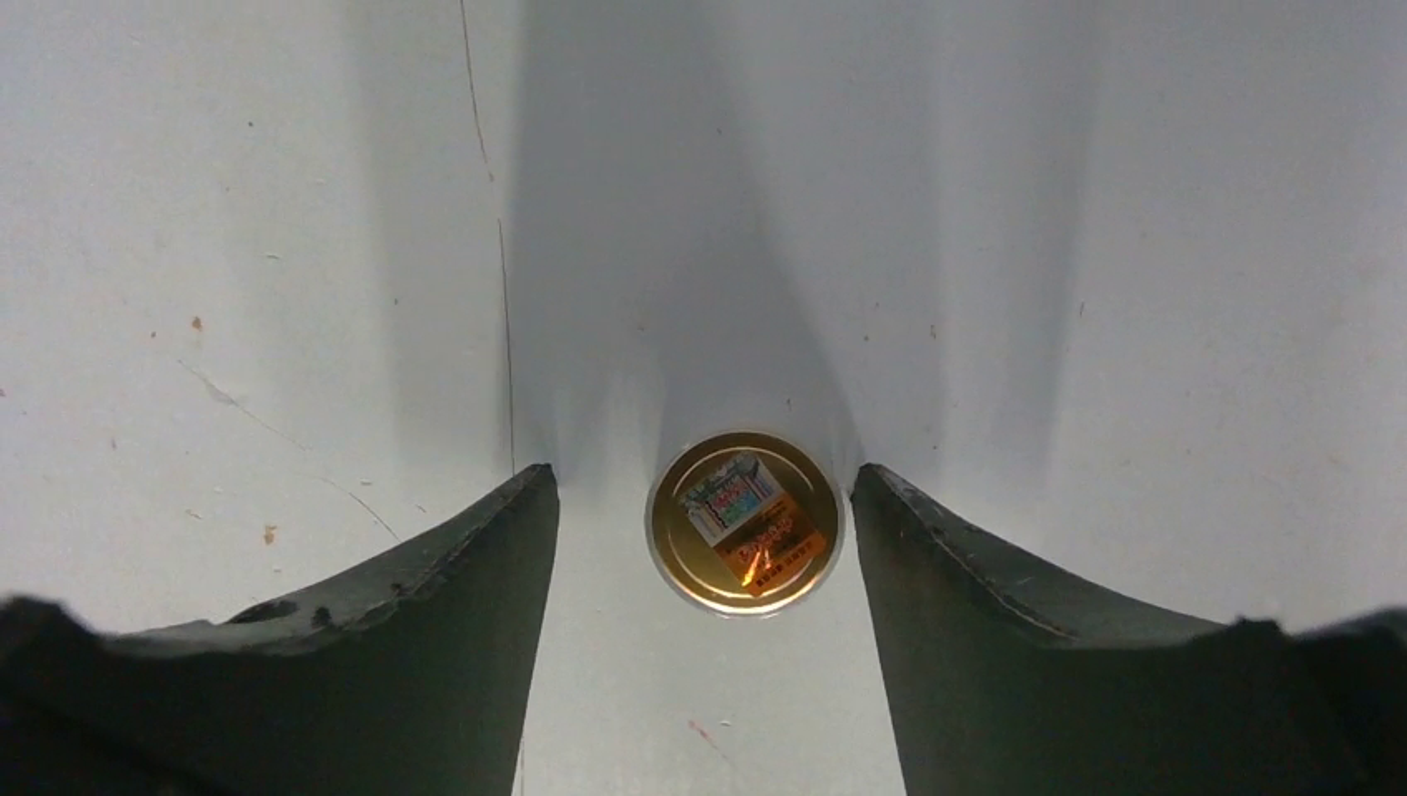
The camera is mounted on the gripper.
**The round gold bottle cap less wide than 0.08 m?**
yes

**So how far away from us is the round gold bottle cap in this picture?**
It's about 0.139 m away.

